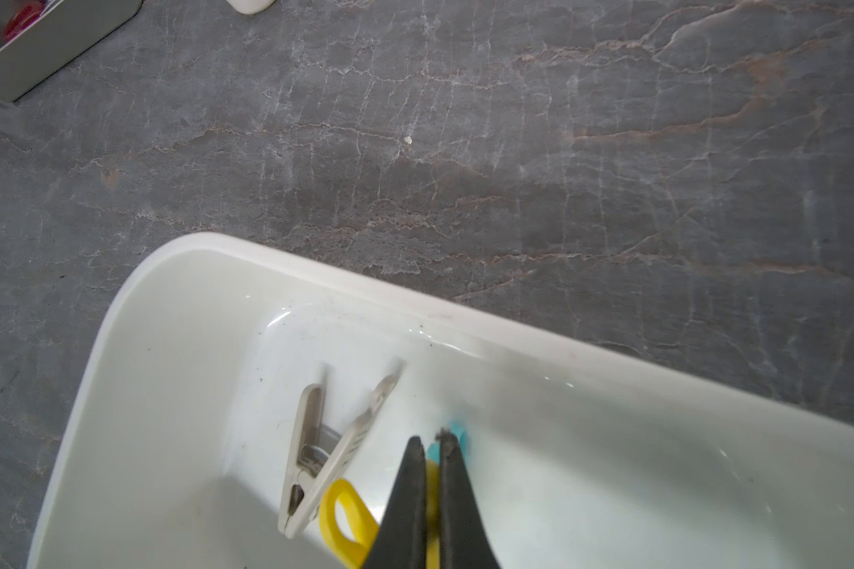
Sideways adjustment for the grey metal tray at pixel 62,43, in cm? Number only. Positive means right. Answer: -31.0
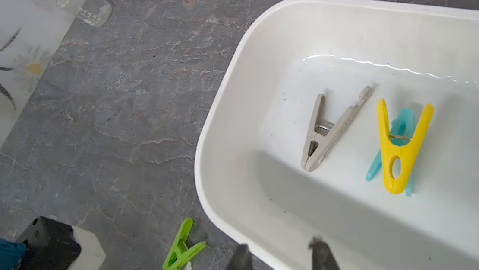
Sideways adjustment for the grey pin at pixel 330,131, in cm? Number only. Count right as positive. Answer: +4.1
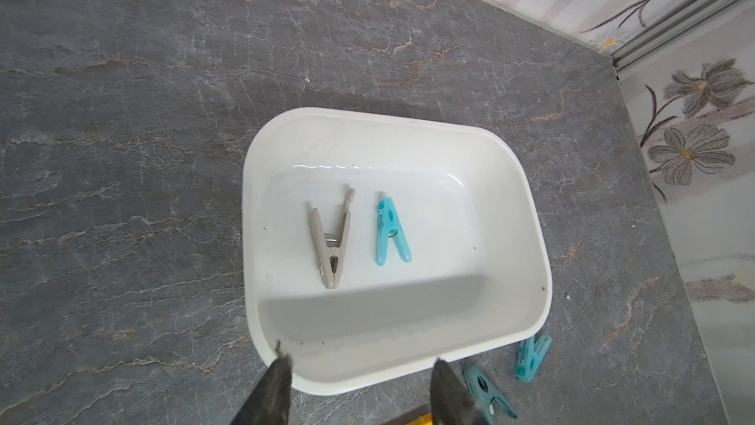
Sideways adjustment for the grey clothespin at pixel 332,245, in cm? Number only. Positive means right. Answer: -1.9
